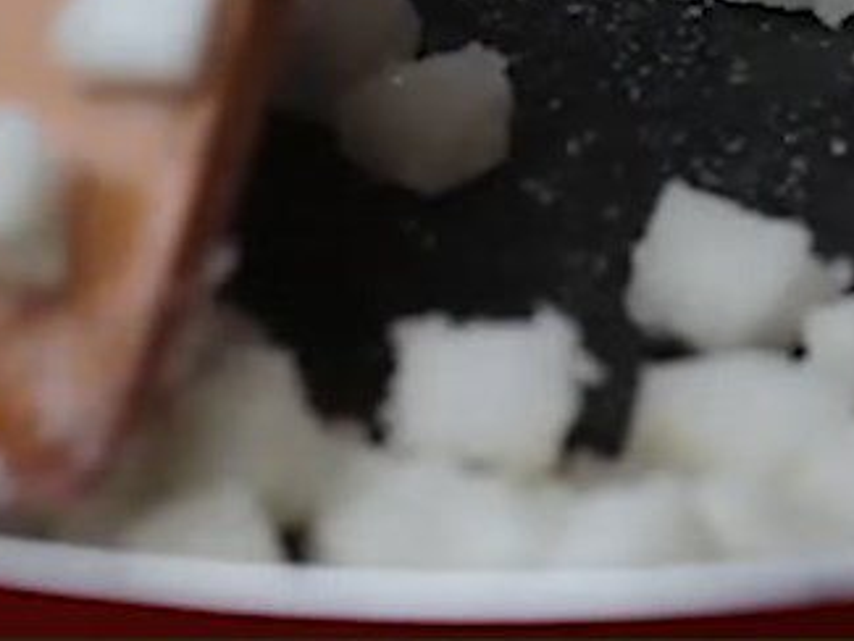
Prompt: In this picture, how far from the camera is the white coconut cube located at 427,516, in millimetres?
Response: Its depth is about 335 millimetres.

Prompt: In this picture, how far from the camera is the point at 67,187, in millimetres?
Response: Its depth is about 329 millimetres.

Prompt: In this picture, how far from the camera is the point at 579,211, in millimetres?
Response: Its depth is about 366 millimetres.

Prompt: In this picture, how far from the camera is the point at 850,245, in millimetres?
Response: Its depth is about 362 millimetres.

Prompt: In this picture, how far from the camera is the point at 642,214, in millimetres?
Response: Its depth is about 366 millimetres.

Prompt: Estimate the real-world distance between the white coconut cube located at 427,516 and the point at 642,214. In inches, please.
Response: Around 1.5 inches, point to point.

